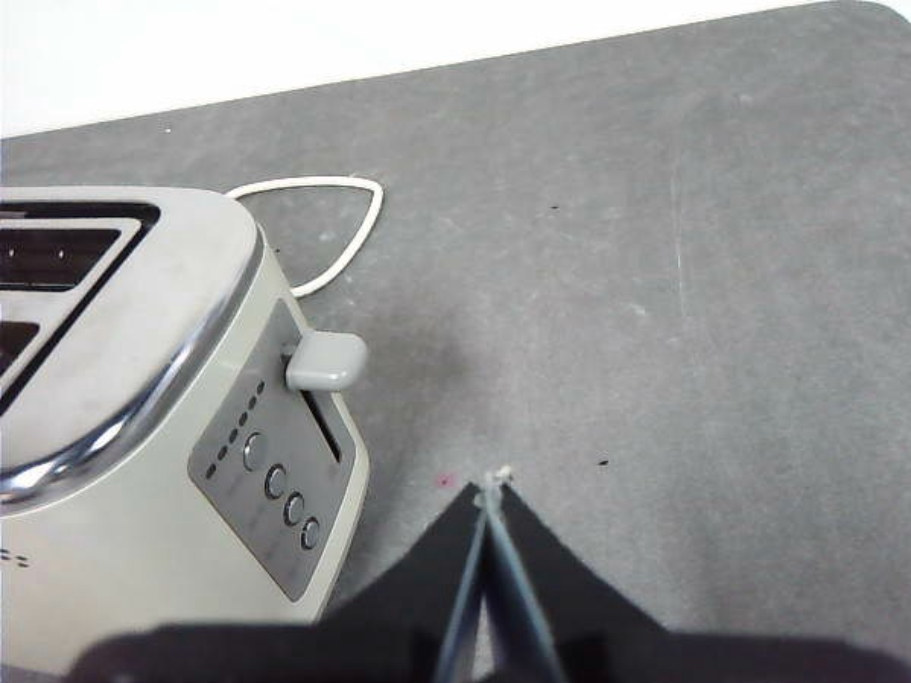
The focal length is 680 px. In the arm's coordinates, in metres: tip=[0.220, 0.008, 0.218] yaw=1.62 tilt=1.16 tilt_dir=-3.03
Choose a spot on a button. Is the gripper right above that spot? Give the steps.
Button: pixel (254, 452)
Where the gripper would land: below the picture
Offset right in the picture: about -0.102 m
Offset up in the picture: about 0.082 m
Picture right, in the arm's axes = (cos(yaw), sin(yaw)) = (cos(1.62), sin(1.62)) = (-0.049, 0.999)
Picture up, in the arm's axes = (-sin(yaw), cos(yaw)) = (-0.999, -0.049)
Move = offset right * picture right + offset up * picture up = -0.102 * (-0.049, 0.999) + 0.082 * (-0.999, -0.049) = (-0.077, -0.106) m
Target = tip + move = (0.220, 0.008) + (-0.077, -0.106) = (0.143, -0.098) m
Distance to move = sqrt((-0.077)^2 + (-0.106)^2) = 0.131 m
Lined up (within 0.02 m)? 0.131 >= 0.02, so no
